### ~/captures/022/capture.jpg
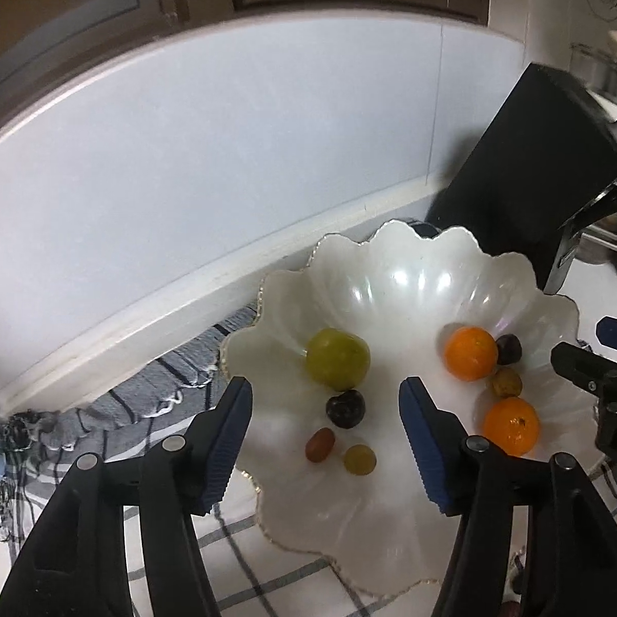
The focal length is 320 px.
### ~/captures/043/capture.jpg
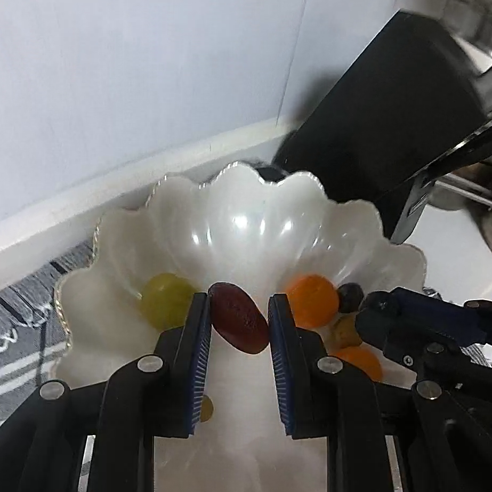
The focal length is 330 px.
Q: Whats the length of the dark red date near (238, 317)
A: 3.2 cm.
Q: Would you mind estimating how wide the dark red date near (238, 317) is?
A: 1.8 cm.
